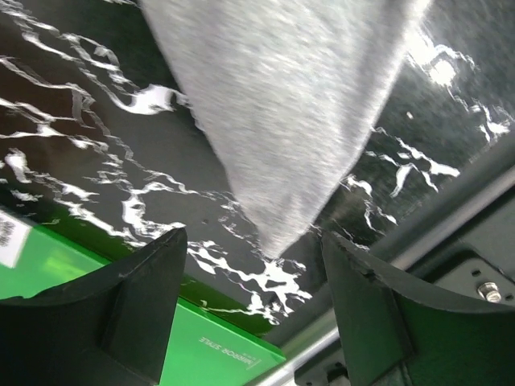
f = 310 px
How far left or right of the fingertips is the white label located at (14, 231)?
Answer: 16.4 cm to the left or so.
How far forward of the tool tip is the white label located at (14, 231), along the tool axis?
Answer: About 3.5 cm, forward only.
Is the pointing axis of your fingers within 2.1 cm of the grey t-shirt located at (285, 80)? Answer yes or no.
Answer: no
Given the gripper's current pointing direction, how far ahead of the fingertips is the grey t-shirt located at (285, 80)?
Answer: About 6.0 cm along the axis.
